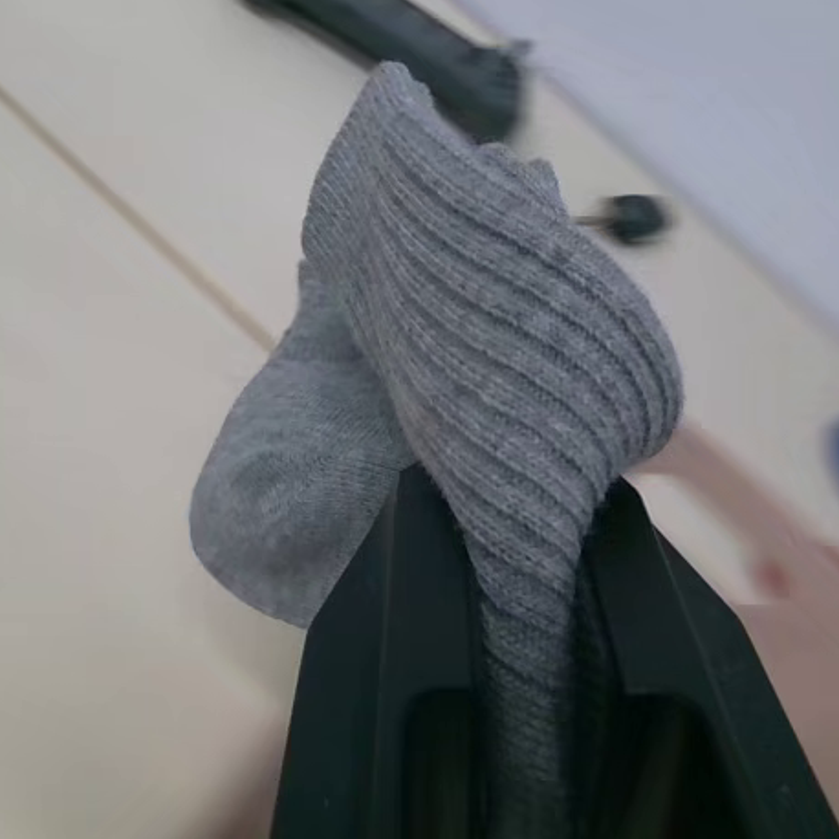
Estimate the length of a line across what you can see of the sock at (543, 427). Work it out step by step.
Physical span ≈ 2.9 cm
Endpoints: (425, 466), (679, 384)
Span in the image = √((679 − 425)² + (466 − 384)²) = 267 px
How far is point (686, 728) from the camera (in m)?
0.058
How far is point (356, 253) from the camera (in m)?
0.096
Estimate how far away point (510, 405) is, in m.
0.070
